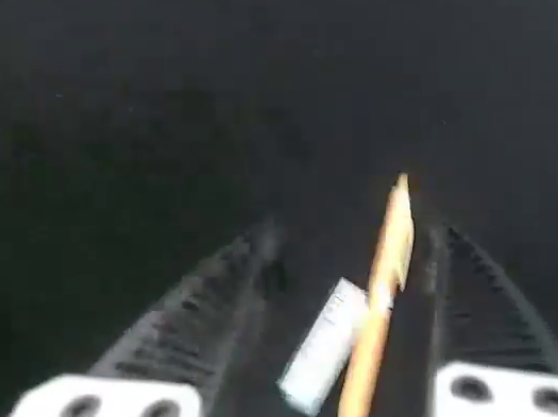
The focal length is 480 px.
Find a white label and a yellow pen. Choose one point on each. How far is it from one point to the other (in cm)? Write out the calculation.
White label: at (324, 344), depth ≈ 24.7 cm
Yellow pen: at (390, 245), depth ≈ 27.0 cm
Gap in the image plane ≈ 5.9 cm
Depth gap = 27.0 - 24.7 = 2.3 cm
Total distance = sqrt(gap in the image plane^2 + depth gap^2) = sqrt(5.9^2 + 2.3^2) = 6.3 cm
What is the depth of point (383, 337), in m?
0.256
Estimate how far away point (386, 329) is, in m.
0.258
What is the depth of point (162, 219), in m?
0.258
